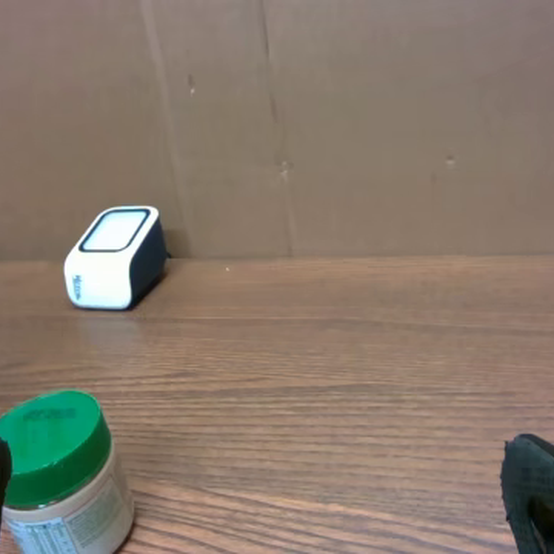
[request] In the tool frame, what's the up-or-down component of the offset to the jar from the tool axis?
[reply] down: 142mm
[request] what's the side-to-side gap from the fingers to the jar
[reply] left: 102mm
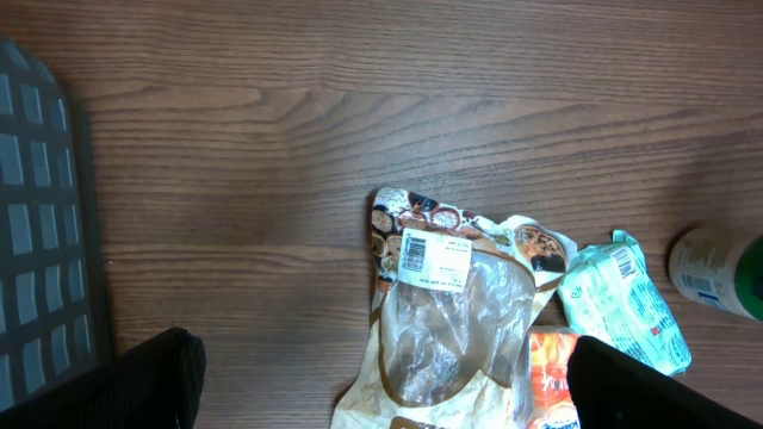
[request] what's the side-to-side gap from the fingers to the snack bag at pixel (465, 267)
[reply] right: 58mm
